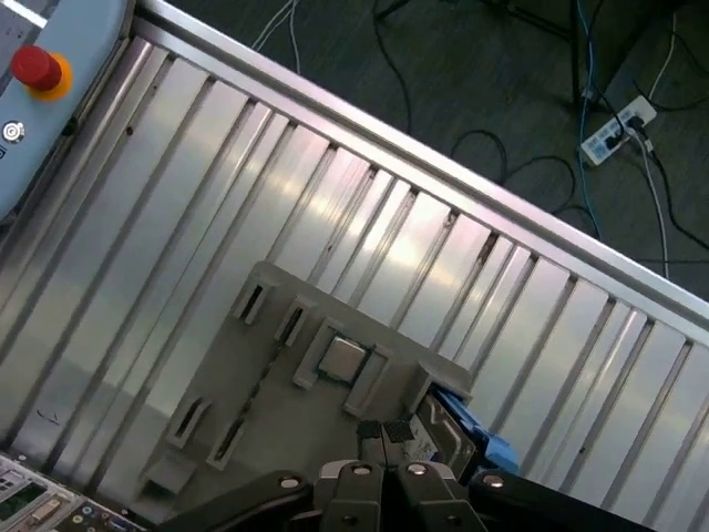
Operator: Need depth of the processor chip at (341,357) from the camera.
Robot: about 36 centimeters
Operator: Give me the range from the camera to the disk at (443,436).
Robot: about 26 centimeters
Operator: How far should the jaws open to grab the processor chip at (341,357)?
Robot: about 3 centimeters
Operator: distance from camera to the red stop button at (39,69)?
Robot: about 31 centimeters
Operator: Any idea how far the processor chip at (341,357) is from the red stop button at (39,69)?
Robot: about 31 centimeters
